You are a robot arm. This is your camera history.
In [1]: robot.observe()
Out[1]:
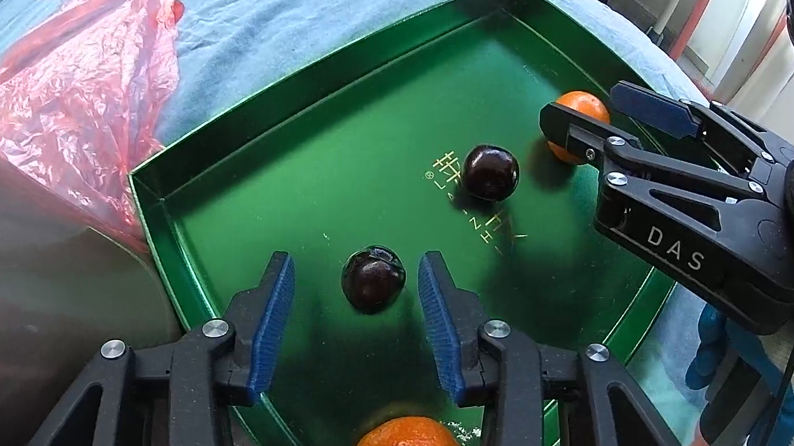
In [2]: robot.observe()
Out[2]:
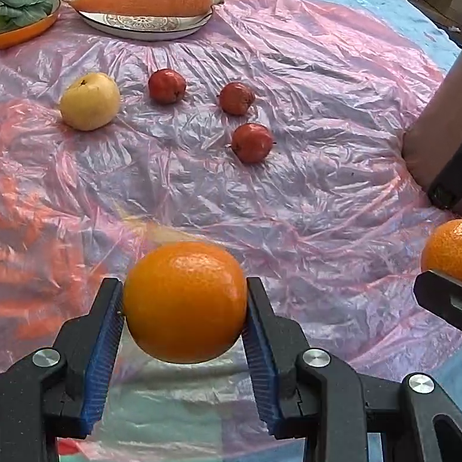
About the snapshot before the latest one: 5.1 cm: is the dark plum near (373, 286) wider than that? Nope.
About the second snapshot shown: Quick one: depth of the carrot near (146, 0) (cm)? Approx. 41.9 cm.
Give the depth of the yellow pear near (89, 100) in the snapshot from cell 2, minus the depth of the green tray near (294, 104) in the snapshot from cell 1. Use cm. 8.4 cm.
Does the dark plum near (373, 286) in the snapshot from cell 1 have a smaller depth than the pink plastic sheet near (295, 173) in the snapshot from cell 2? Yep.
